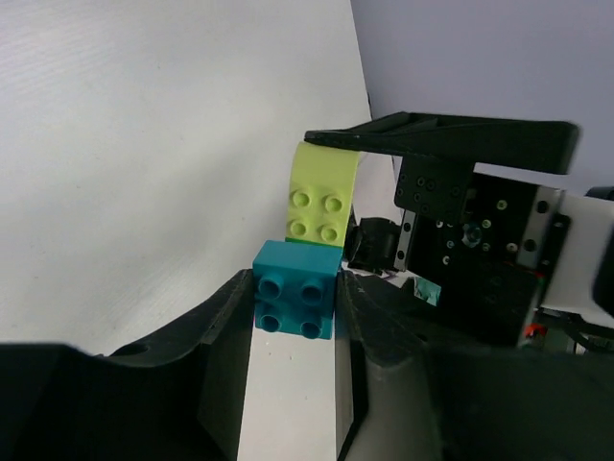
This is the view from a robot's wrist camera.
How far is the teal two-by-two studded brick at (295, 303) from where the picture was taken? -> 13.7 cm
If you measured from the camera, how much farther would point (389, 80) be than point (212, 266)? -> 26.0 cm
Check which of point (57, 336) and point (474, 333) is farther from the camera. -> point (57, 336)
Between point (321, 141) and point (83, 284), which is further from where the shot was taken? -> point (83, 284)
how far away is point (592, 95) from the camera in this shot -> 55.6 cm
